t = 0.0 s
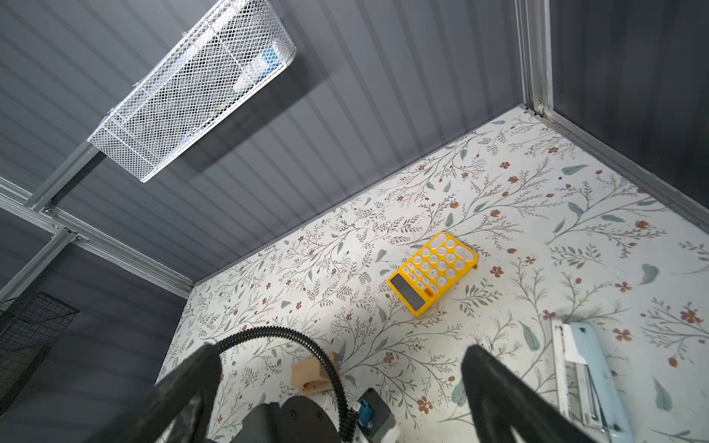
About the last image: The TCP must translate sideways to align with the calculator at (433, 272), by 6.2 inches to the right.
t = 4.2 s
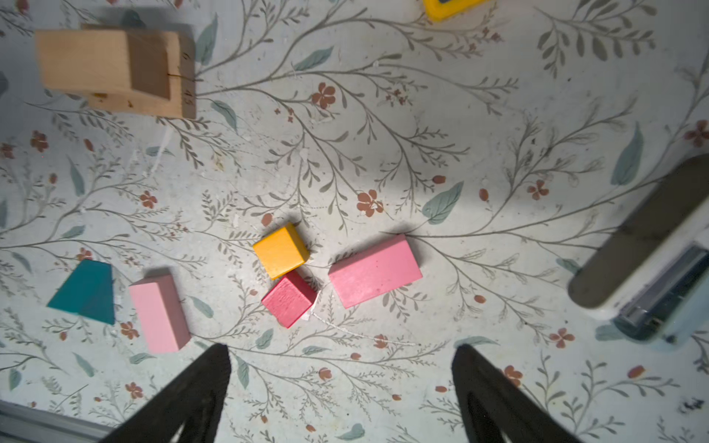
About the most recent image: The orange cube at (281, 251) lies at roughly 7.1 inches from the camera.
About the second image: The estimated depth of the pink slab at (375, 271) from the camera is 6.8 inches.
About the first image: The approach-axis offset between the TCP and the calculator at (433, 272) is 10.7 inches.
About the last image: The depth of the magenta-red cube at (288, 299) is 7.3 inches.
